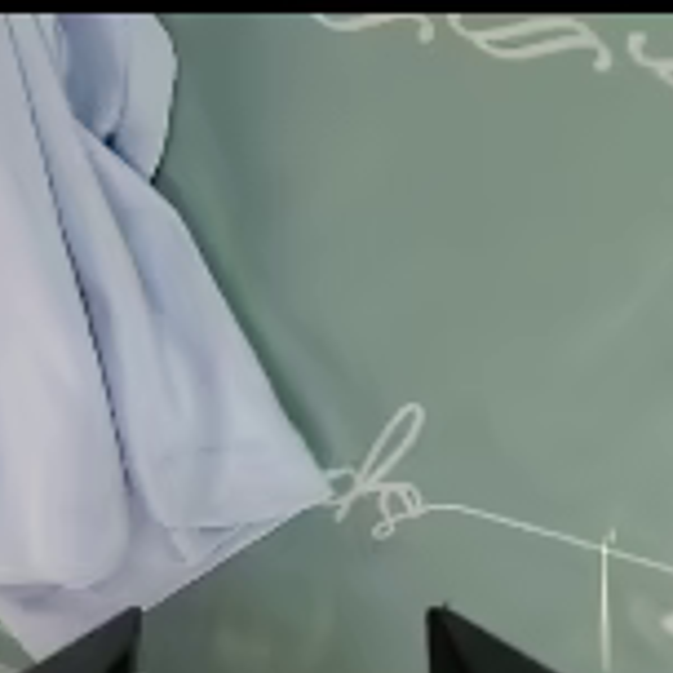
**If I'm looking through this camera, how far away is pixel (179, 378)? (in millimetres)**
It's 280 millimetres away.

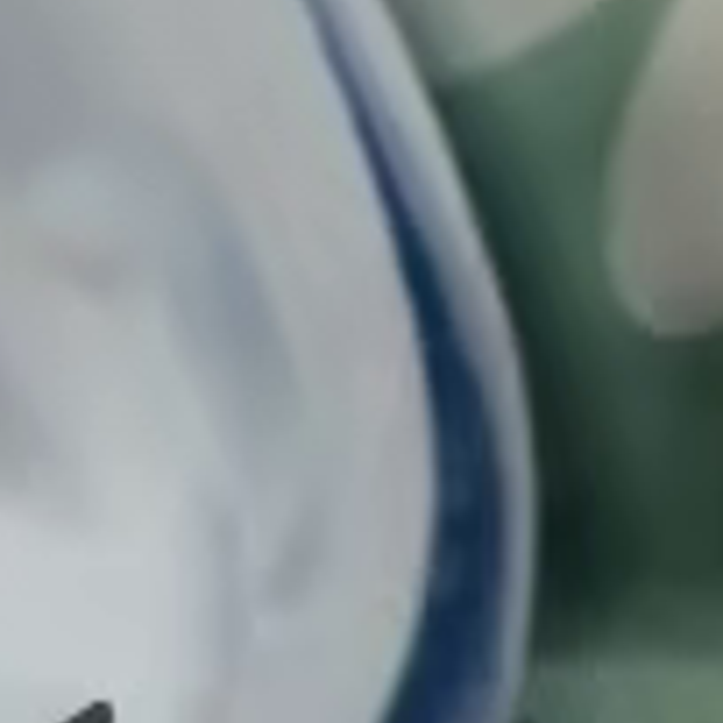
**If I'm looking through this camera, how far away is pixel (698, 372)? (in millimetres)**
It's 144 millimetres away.

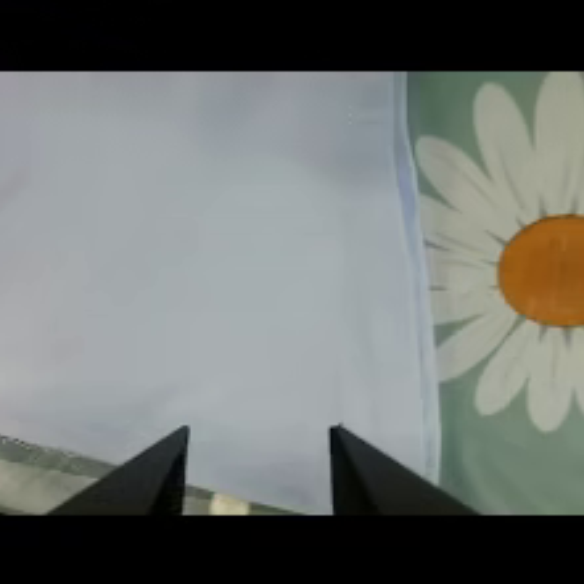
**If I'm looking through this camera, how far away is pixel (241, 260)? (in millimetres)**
It's 253 millimetres away.

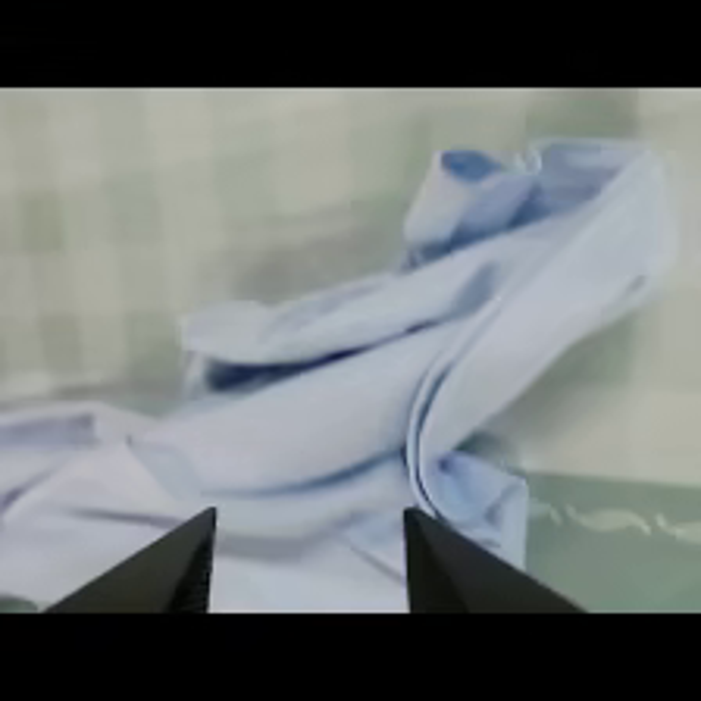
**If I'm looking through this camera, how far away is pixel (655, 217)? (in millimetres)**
It's 254 millimetres away.

